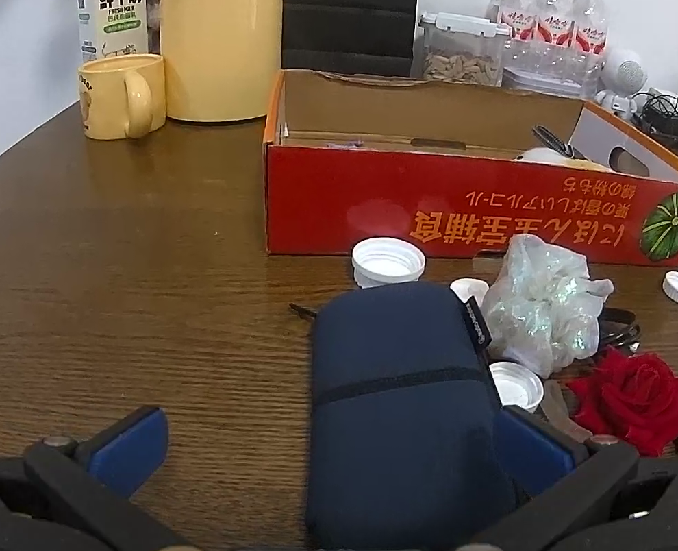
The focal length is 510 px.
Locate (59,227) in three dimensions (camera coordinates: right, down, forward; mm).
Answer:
(-201, -35, 329)

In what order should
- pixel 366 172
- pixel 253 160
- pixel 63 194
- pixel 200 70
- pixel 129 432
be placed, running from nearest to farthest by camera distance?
pixel 129 432 < pixel 366 172 < pixel 63 194 < pixel 253 160 < pixel 200 70

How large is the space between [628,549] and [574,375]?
0.178 m

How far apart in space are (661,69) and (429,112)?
565 millimetres

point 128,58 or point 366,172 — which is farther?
point 128,58

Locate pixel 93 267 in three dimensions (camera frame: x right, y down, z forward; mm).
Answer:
(-151, -5, 289)

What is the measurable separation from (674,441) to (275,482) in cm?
17.0

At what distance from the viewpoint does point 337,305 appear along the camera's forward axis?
0.230 meters

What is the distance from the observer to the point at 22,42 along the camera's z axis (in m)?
0.684

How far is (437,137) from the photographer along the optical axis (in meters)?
0.504

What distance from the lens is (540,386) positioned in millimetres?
212

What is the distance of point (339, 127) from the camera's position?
49.2cm

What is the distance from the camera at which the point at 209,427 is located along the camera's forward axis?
19.9 centimetres

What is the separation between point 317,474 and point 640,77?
31.52 inches

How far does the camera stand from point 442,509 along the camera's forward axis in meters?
0.140

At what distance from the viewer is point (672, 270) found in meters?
0.334

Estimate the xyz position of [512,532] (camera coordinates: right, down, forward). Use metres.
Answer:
(0.026, 0.037, 0.065)

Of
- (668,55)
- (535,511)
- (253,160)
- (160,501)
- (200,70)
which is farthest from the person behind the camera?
(668,55)

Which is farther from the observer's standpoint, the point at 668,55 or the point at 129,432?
the point at 668,55

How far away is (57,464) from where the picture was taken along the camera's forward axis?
0.079 meters

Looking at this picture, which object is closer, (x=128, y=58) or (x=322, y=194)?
(x=322, y=194)

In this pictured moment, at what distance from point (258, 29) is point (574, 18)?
0.493 meters

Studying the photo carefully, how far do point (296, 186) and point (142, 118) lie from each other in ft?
0.817
